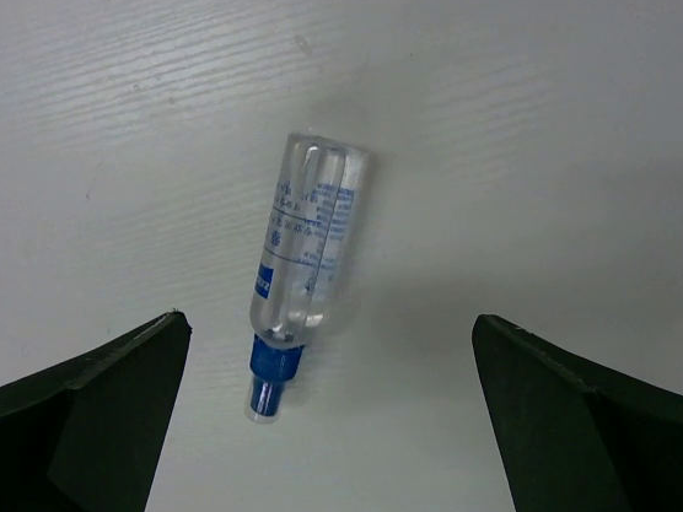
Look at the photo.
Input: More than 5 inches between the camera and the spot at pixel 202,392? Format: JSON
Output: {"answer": true}
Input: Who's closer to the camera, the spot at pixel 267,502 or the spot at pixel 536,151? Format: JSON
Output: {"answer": "spot at pixel 536,151"}
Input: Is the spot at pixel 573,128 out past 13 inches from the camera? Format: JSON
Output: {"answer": false}
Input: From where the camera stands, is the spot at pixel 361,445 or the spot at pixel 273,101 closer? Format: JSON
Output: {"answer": "spot at pixel 273,101"}
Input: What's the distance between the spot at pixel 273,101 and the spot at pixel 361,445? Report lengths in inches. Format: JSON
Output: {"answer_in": 6.7}
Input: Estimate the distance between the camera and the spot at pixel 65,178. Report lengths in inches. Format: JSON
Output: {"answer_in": 8.9}
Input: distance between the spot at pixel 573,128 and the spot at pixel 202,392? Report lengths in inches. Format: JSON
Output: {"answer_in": 8.3}
